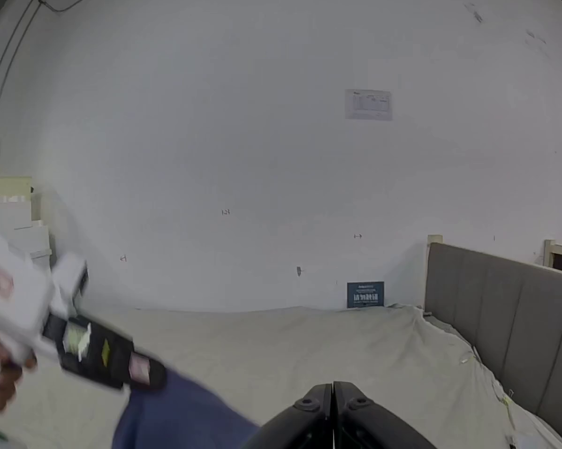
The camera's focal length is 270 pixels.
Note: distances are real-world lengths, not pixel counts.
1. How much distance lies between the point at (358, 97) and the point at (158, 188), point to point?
It comes to 107.3 centimetres.
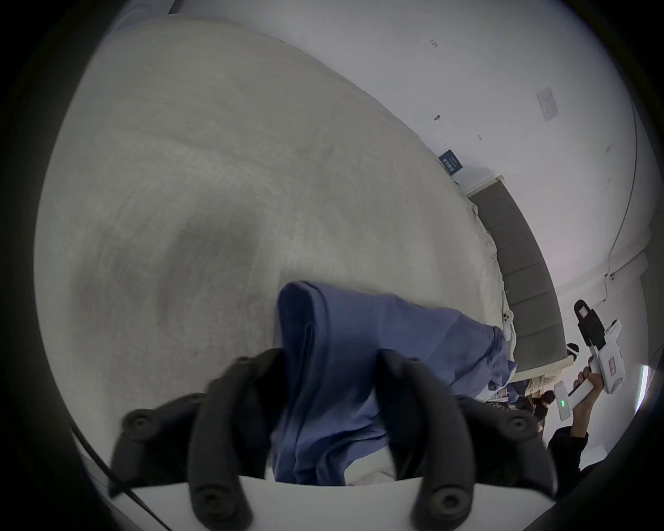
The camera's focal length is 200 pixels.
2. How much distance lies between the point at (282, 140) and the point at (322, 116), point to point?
It comes to 12.2 centimetres.
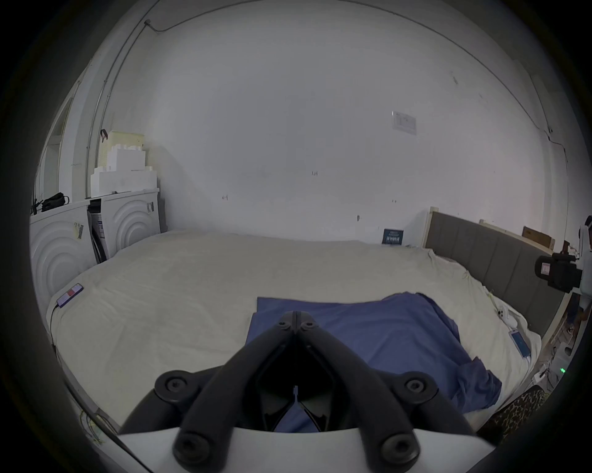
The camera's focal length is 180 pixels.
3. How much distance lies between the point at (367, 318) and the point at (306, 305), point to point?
It comes to 18.9 centimetres.
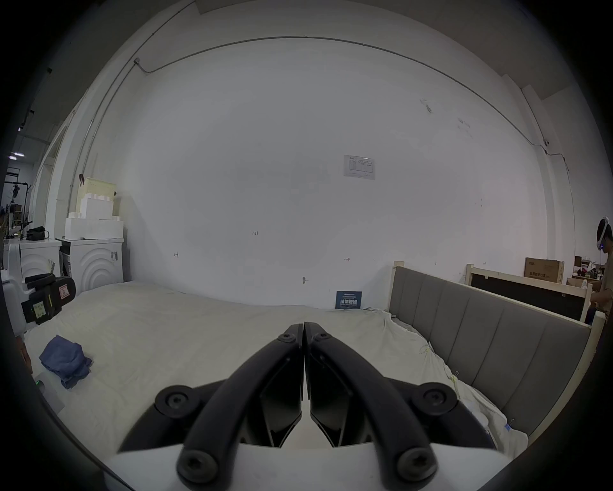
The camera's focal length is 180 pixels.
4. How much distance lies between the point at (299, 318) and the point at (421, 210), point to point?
It comes to 114.8 centimetres.
